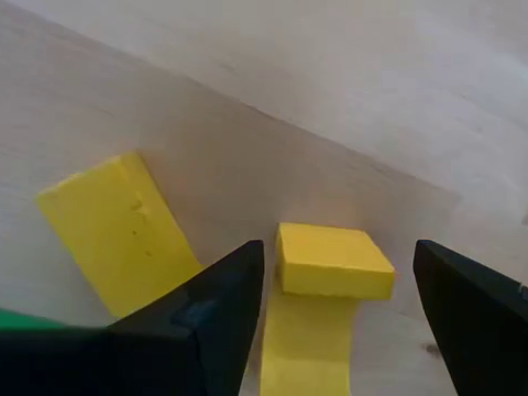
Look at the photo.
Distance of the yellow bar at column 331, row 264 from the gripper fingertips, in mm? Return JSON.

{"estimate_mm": 18}

